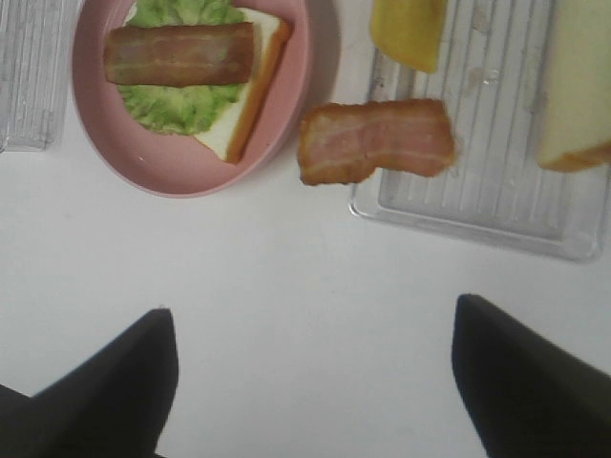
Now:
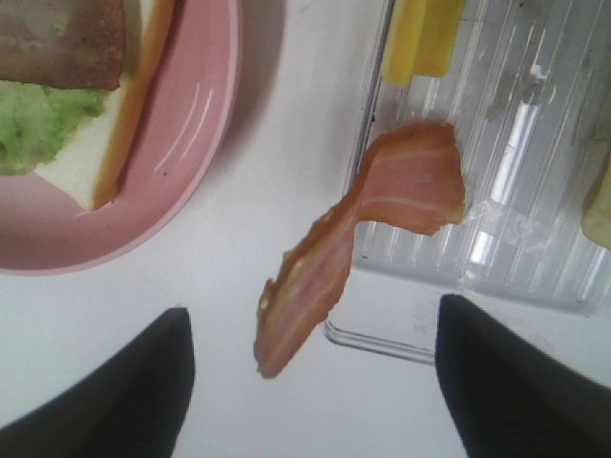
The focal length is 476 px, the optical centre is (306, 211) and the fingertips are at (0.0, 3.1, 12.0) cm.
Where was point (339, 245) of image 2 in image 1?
[355, 135]
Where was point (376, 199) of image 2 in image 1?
[394, 151]
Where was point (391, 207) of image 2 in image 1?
[406, 158]
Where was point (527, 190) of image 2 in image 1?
[498, 142]
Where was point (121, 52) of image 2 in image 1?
[250, 63]
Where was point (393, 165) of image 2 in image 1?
[403, 126]
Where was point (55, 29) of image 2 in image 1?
[219, 56]
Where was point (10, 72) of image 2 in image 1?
[194, 81]
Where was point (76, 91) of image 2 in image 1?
[226, 87]
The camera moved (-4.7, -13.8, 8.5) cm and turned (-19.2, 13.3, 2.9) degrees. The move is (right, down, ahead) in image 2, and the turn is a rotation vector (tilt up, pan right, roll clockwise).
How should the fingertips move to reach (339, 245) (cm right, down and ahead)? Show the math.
Same point in image 1: (355, 135)
Lens distortion: small
With the camera's turn undone = (355, 135) rotated by (19.2, -13.3, -2.9) degrees = (233, -46)
Shift in y = -46 − 245 = -291 px
Pixels from centre = -46 − 211 = -257 px
Depth = (focal length × move down − pixels from centre × move ahead) ÷ shift = (476 × (-13.8) − (-257) × 8.5) ÷ (-291) = (-6568.8 − (-2184.5)) ÷ (-291) = -4384.3 ÷ (-291) = 15.1 cm
Right of the camera = (x − centre x) × depth ÷ focal length = (339 − 306) × 15.1 ÷ 476 = 1.0 cm
Down from the camera = (y − centre y) × depth ÷ focal length = (245 − 211) × 15.1 ÷ 476 = 1.1 cm
From the fingertips = (right, down, depth) − fingertips = (1.0, 1.1, 15.1) − (0.0, 3.1, 12.0) = (1.0, -2.0, 3.1) cm
Would closing now pinch that exact spot? no
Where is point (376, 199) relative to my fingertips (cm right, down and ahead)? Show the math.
Same point in image 1: (394, 151)
Lens distortion: small
With the camera's turn undone = (394, 151) rotated by (19.2, -13.3, -2.9) degrees = (277, -25)
Shift in y = -25 − 199 = -224 px
Pixels from centre = -25 − 211 = -236 px
Depth = (focal length × move down − pixels from centre × move ahead) ÷ shift = (476 × (-13.8) − (-236) × 8.5) ÷ (-224) = (-6568.8 − (-2006)) ÷ (-224) = -4562.8 ÷ (-224) = 20.4 cm
Right of the camera = (x − centre x) × depth ÷ focal length = (376 − 306) × 20.4 ÷ 476 = 3.0 cm
Down from the camera = (y − centre y) × depth ÷ focal length = (199 − 211) × 20.4 ÷ 476 = -0.5 cm
From the fingertips = (right, down, depth) − fingertips = (3.0, -0.5, 20.4) − (0.0, 3.1, 12.0) = (3.0, -3.6, 8.4) cm
Would closing now pinch that exact spot? no
